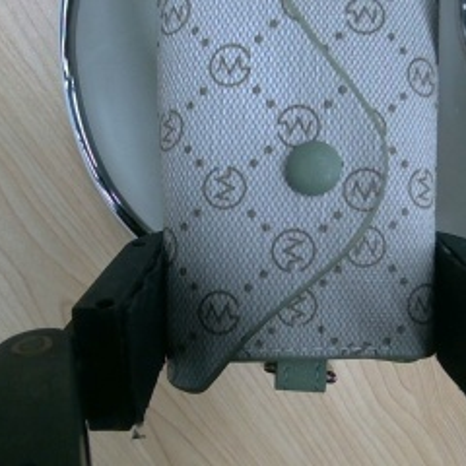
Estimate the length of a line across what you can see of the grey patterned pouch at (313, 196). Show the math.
Physical span ≈ 5.2 cm
Endpoints: (167, 196), (433, 196)
Span in pixels = 433 − 167 = 266 px
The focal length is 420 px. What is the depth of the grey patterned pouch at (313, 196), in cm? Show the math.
Distance from the camera = focal length × physical span ÷ span in pixels = 420 × 5.2 ÷ 266 = 8.2 cm
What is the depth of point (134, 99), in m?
0.124
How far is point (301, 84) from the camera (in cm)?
7.9
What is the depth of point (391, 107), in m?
0.082
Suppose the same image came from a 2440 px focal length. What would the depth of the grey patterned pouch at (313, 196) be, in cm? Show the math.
Distance from the camera = focal length × physical span ÷ span in pixels = 2440 × 5.2 ÷ 266 = 47.7 cm
